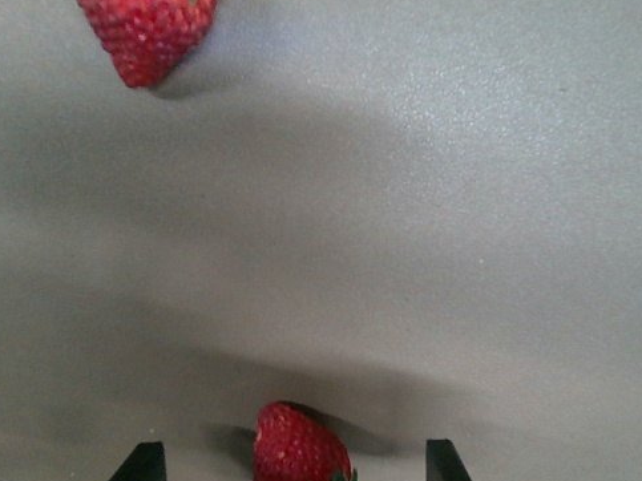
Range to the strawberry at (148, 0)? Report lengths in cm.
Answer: 11.4 cm.
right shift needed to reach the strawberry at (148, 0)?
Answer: no
